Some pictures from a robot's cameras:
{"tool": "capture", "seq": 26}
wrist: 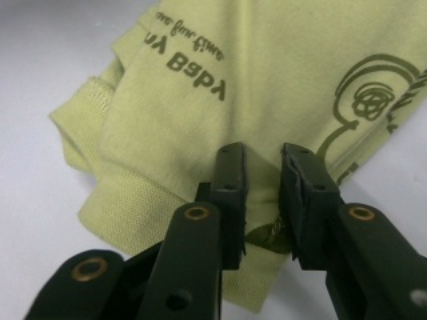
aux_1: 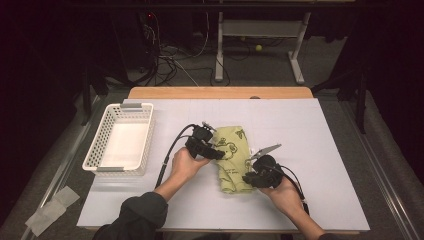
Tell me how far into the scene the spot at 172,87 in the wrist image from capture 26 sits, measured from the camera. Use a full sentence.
The spot at 172,87 in the wrist image from capture 26 sits 0.098 m from the camera.
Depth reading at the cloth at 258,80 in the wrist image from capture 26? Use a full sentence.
The distance from the camera to the cloth at 258,80 in the wrist image from capture 26 is 0.097 m.
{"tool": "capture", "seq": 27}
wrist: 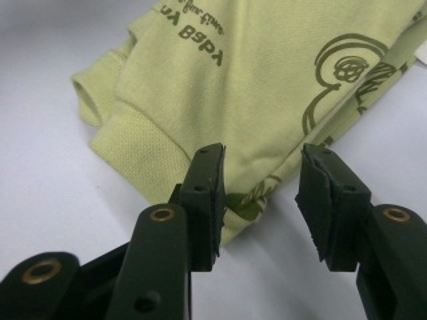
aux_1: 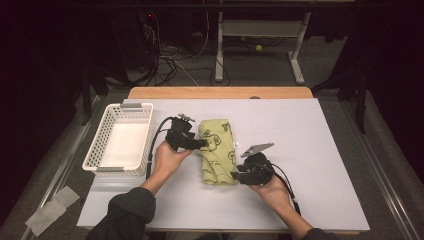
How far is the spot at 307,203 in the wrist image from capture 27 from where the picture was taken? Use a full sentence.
The spot at 307,203 in the wrist image from capture 27 lies at roughly 0.089 m from the camera.
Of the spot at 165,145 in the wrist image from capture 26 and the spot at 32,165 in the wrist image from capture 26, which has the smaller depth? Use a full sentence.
Of the two, the spot at 165,145 in the wrist image from capture 26 and the spot at 32,165 in the wrist image from capture 26, the one nearest the camera is the spot at 165,145 in the wrist image from capture 26.
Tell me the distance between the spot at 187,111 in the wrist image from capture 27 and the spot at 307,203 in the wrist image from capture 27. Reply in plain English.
Straight-line distance, the spot at 187,111 in the wrist image from capture 27 to the spot at 307,203 in the wrist image from capture 27: 0.056 m.
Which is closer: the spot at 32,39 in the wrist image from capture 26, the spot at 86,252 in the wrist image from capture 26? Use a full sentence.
Of the spot at 32,39 in the wrist image from capture 26 and the spot at 86,252 in the wrist image from capture 26, the one in front from the camera's view is the spot at 86,252 in the wrist image from capture 26.
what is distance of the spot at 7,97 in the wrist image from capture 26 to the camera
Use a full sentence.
From the lens, the spot at 7,97 in the wrist image from capture 26 is about 0.164 m away.
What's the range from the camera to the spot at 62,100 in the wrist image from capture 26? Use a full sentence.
The camera is separated from the spot at 62,100 in the wrist image from capture 26 by 0.155 m.
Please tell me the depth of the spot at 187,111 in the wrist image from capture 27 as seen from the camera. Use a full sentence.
The spot at 187,111 in the wrist image from capture 27 lies at roughly 0.113 m from the camera.
